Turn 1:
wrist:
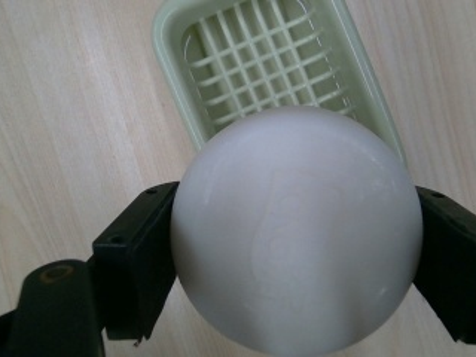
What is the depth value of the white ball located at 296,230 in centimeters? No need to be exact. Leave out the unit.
7
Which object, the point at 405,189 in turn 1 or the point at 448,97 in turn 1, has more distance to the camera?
point at 448,97 in turn 1
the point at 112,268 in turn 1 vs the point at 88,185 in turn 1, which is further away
point at 88,185 in turn 1
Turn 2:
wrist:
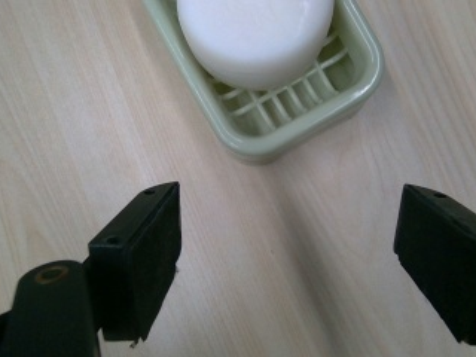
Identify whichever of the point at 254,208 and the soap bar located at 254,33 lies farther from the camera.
point at 254,208
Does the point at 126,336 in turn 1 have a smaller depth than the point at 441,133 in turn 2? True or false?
True
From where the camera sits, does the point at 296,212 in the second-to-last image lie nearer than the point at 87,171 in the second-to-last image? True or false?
True
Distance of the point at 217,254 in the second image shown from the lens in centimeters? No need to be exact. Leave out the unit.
18
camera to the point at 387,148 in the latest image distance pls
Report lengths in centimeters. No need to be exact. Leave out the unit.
17
